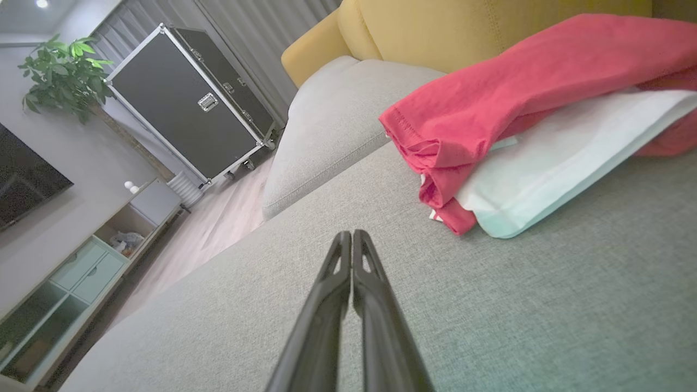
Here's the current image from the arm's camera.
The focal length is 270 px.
Is the point at (236, 42) at less than 2 metres from the camera?
(A) No
(B) Yes
A
Is the point at (256, 40) at less than 1.5 metres from the camera?
(A) No
(B) Yes
A
Is the point at (48, 203) at less than 1 metre from the camera?
(A) Yes
(B) No
B
Is the point at (82, 294) at less than 0.7 metres from the camera?
(A) Yes
(B) No
B
